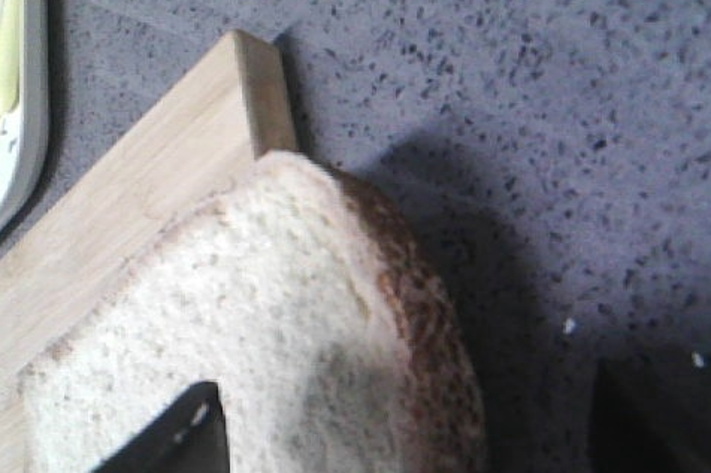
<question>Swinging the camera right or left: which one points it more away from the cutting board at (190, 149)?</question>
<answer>right</answer>
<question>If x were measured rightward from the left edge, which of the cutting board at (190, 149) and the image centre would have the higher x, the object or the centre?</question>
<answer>the centre</answer>
